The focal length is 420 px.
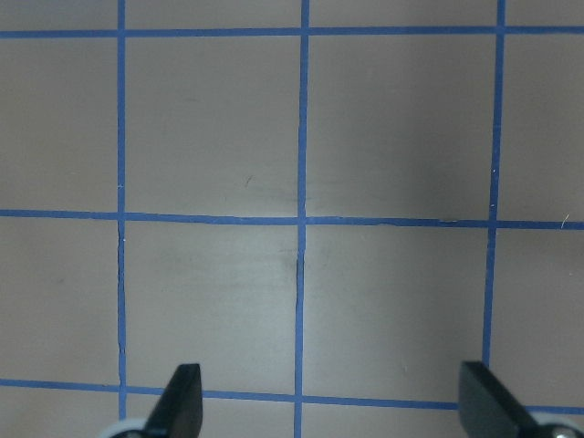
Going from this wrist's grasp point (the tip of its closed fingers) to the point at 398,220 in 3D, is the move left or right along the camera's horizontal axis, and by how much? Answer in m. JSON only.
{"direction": "right", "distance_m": 0.119}

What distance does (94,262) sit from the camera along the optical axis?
0.569 m

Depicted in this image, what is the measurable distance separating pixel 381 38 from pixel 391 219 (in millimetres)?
226

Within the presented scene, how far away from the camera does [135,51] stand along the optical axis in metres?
0.548

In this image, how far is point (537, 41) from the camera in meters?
0.514

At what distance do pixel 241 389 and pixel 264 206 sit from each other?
0.811ft

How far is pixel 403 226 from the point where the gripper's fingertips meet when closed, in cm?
40.2

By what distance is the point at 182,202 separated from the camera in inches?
21.90

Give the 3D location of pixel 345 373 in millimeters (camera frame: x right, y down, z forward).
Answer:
(65, 205, 556)

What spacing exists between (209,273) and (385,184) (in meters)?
0.257

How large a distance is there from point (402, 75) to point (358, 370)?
1.260 feet

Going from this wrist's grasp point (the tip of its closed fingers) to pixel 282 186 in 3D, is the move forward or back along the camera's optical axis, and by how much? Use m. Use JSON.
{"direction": "forward", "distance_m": 0.386}

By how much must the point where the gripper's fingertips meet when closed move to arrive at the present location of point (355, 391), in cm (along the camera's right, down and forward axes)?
(6.6, 17.0, 39.6)

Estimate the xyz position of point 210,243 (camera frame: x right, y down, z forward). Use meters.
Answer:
(-0.113, 0.033, 0.557)

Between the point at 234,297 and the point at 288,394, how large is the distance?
0.148 m

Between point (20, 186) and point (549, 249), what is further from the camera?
point (20, 186)

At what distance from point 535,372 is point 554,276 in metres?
0.127

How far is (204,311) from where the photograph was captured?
22.17 inches

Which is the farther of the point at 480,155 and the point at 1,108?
the point at 1,108

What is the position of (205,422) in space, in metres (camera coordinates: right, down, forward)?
(-0.123, 0.278, 0.573)

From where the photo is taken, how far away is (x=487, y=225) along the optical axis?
0.532m

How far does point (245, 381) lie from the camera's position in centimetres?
56.5

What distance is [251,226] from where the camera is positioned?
1.811ft

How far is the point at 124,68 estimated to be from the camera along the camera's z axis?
1.805ft
